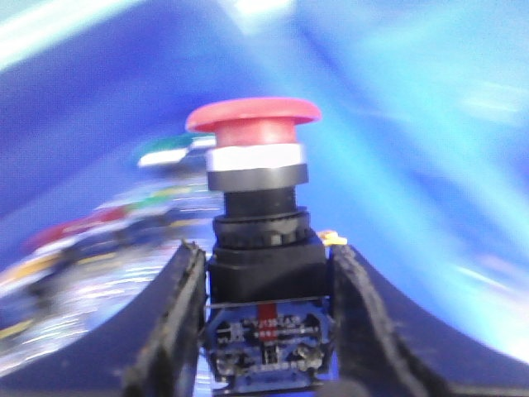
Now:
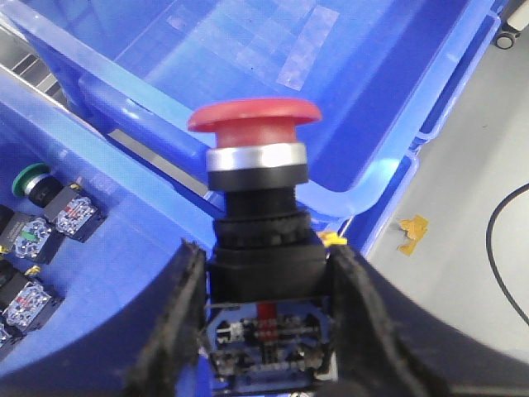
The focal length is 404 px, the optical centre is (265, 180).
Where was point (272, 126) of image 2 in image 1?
moved
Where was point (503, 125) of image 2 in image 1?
out of view
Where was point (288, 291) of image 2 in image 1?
moved
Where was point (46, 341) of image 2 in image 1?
hidden
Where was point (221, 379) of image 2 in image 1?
moved
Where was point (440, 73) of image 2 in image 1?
out of view
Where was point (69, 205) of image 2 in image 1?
hidden
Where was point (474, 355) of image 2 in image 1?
on the gripper
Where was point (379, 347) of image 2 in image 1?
on the gripper
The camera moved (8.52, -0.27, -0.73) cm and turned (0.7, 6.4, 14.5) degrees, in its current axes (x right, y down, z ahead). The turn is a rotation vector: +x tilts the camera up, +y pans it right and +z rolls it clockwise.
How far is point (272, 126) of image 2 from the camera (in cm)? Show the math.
In image 1: it moved, so can't triangulate
Depth ≈ 10.7 cm
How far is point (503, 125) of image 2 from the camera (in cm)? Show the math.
In image 1: out of view, so can't triangulate
Depth ≈ 152.5 cm
